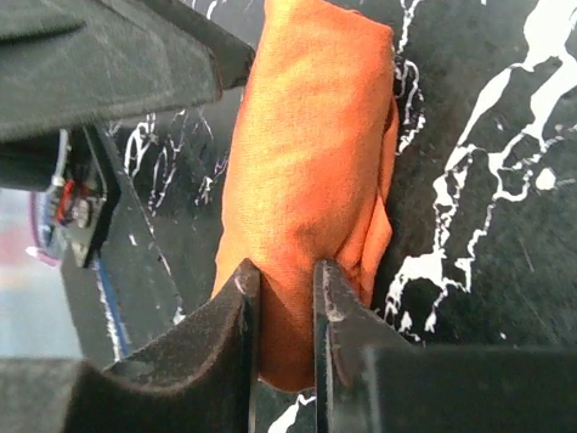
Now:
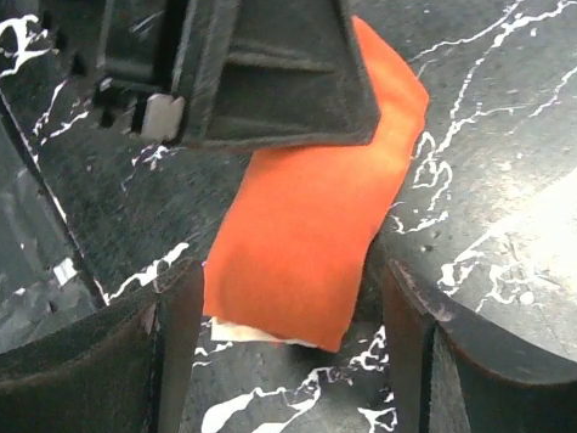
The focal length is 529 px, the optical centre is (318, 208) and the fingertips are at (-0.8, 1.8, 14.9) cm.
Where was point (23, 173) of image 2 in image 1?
[151, 246]
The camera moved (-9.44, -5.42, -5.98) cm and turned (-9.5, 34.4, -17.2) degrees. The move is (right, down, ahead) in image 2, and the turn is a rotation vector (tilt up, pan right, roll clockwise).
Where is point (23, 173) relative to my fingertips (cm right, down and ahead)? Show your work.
In image 1: (151, 246)
Lens distortion: small
Corrected for the turn = (151, 246) rotated by (9.5, -34.4, 17.2) degrees = (-348, 5)
Parallax in x = -348 - 23 = -371 px
Pixels from centre = -348 - 318 = -666 px
Depth = (focal length * move right - pixels from centre * move ahead) / parallax = (529 * (-9.44) - (-666) * (-5.98)) / (-371) = (-4993.76 - 3982.68) / (-371) = -8976.44 / (-371) = 24.2 cm
Right of the camera = (x - centre x) * depth / focal length = (23 - 318) * 24.2 / 529 = -13.5 cm
Down from the camera = (y - centre y) * depth / focal length = (173 - 208) * 24.2 / 529 = -1.6 cm
Offset = (right, down, depth) - fingertips = (-13.5, -1.6, 24.2) - (-0.8, 1.8, 14.9) = (-12.7, -3.4, 9.3) cm
Between the fingers? no
